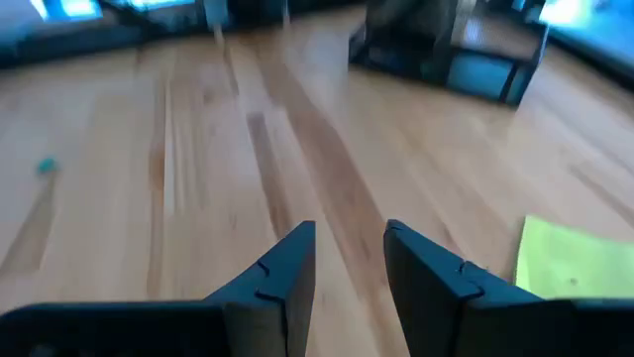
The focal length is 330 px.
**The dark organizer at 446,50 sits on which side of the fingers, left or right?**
Hmm, right.

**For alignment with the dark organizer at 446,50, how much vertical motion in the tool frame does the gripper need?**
Target offset 6.5 centimeters up.

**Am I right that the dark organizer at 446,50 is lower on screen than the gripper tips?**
No.

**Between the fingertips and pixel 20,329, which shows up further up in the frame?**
In the frame, the fingertips appear further up.

